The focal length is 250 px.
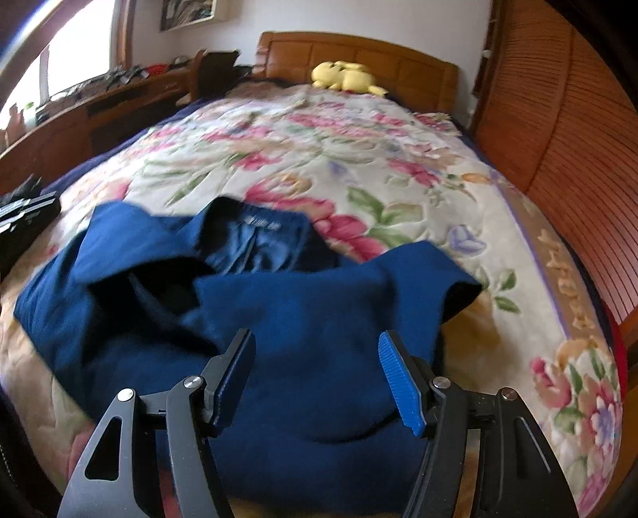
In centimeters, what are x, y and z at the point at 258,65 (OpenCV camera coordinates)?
(-46.1, -145.3, 133.6)

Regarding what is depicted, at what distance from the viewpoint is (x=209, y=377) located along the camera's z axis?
75 millimetres

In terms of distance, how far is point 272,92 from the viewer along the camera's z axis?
1.26m

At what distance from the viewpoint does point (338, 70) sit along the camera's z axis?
121.8 cm

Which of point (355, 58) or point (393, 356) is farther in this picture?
point (355, 58)

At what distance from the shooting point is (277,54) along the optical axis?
4.205ft

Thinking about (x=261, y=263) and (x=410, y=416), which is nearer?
(x=410, y=416)

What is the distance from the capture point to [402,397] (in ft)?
0.26

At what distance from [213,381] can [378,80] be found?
183.7 centimetres

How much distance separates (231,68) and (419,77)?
126.7 cm

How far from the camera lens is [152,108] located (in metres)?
1.14

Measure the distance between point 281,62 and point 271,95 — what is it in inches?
15.91

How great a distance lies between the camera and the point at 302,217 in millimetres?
304

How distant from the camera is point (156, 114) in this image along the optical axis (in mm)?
1204

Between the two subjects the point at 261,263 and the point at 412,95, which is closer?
the point at 261,263

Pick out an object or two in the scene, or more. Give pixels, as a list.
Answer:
- blue jacket [303,319]

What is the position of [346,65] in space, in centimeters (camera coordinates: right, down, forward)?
(16.0, -132.1, 126.1)

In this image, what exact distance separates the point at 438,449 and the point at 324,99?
1561mm
